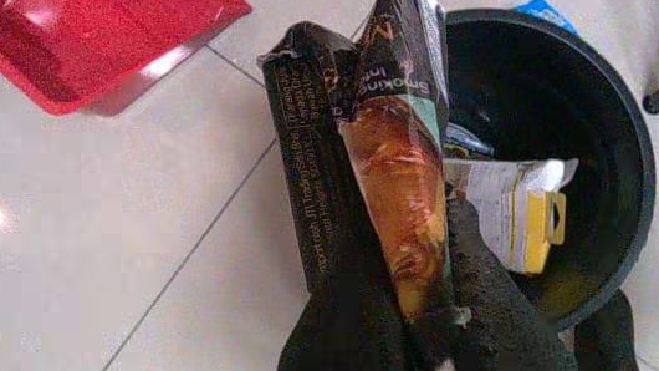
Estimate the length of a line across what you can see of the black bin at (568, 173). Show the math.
Physical size ≈ 22.8 cm
Edge pixels: (502, 10), (615, 289)
Apparent size = √((615 - 502)² + (289 - 10)²) = 301 px
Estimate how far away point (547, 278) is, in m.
0.444
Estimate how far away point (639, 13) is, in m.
0.649
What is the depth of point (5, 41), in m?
0.557
